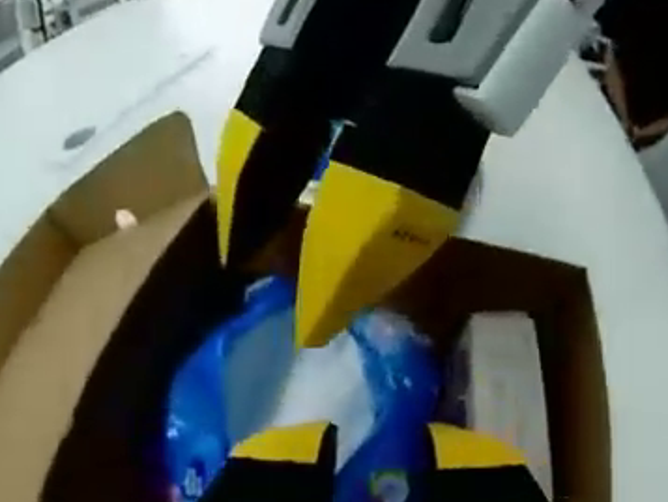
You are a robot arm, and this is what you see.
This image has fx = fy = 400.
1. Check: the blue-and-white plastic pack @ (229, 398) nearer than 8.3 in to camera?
yep
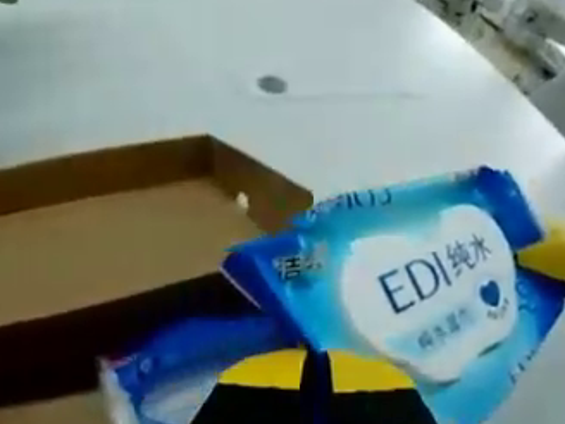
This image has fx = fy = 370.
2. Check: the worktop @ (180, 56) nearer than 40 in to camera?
yep
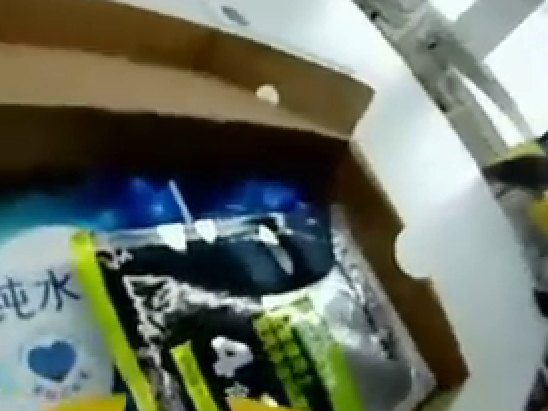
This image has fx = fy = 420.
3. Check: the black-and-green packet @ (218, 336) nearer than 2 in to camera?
nope
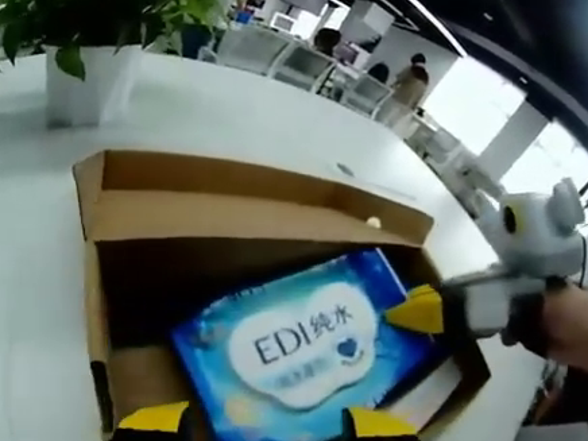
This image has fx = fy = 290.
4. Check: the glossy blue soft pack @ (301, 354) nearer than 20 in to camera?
yep
